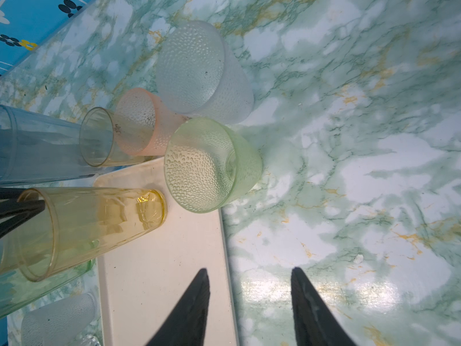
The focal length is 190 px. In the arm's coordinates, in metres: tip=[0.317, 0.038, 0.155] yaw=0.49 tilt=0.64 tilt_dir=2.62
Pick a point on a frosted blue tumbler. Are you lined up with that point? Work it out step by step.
Frosted blue tumbler: pixel (32, 146)
Spot straight below the gripper: (292, 219)
Gap right in the picture ≈ -0.277 m
Gap up in the picture ≈ 0.083 m
Picture right, in the arm's axes = (cos(yaw), sin(yaw)) = (cos(0.49), sin(0.49)) = (0.882, 0.471)
Picture up, in the arm's axes = (-sin(yaw), cos(yaw)) = (-0.471, 0.882)
Move = gap right × picture right + gap up × picture up = -0.277 × (0.882, 0.471) + 0.083 × (-0.471, 0.882) = (-0.283, -0.057) m
Goal = tip + move = (0.317, 0.038) + (-0.283, -0.057) = (0.034, -0.019) m
Distance to move = √((-0.283)² + (-0.057)²) = 0.289 m
Lined up (within 0.02 m)? 0.289 ≥ 0.02, so no
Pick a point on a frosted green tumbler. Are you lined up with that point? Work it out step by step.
Frosted green tumbler: pixel (202, 142)
Spot straight below the gripper: (292, 219)
Gap right in the picture ≈ -0.061 m
Gap up in the picture ≈ 0.075 m
Picture right, in the arm's axes = (cos(yaw), sin(yaw)) = (cos(0.49), sin(0.49)) = (0.882, 0.471)
Picture up, in the arm's axes = (-sin(yaw), cos(yaw)) = (-0.471, 0.882)
Move = gap right × picture right + gap up × picture up = -0.061 × (0.882, 0.471) + 0.075 × (-0.471, 0.882) = (-0.089, 0.037) m
Goal = tip + move = (0.317, 0.038) + (-0.089, 0.037) = (0.228, 0.075) m
Distance to move = √((-0.089)² + 0.037²) = 0.096 m
Lined up (within 0.02 m)? 0.096 ≥ 0.02, so no
